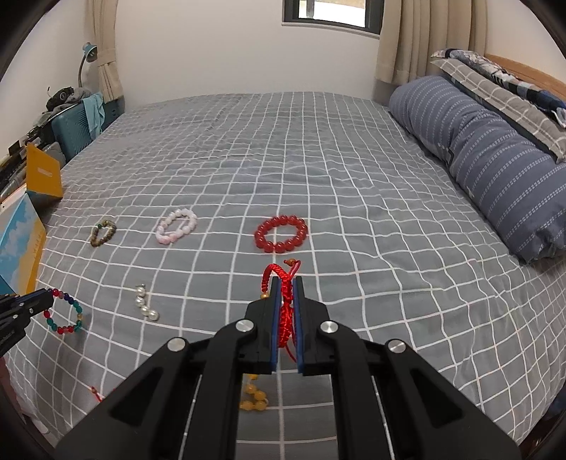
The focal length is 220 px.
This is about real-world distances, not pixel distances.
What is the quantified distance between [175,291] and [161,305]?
24 millimetres

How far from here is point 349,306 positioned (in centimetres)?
22.0

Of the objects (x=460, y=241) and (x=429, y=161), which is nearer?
(x=460, y=241)

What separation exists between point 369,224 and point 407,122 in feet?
2.12

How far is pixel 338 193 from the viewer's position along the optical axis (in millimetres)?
396

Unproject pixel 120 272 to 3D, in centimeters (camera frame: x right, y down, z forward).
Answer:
(-23.0, 5.8, 22.8)

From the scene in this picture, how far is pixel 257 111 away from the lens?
774mm

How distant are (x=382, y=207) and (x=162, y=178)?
46.6 centimetres

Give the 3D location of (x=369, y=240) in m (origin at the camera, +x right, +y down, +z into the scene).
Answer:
(0.117, 0.015, 0.302)

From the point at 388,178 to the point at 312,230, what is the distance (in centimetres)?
27.9

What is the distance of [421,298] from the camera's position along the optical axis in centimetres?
22.1

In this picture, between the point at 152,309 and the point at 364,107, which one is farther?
the point at 364,107

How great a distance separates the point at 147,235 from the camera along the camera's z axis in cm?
28.8

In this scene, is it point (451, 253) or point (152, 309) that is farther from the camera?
point (451, 253)

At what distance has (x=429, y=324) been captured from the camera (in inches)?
7.79

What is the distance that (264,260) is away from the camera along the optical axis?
266 millimetres

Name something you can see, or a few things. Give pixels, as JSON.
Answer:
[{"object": "red woven cord bracelet", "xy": [287, 299]}]

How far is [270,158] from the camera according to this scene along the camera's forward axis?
1.655 feet
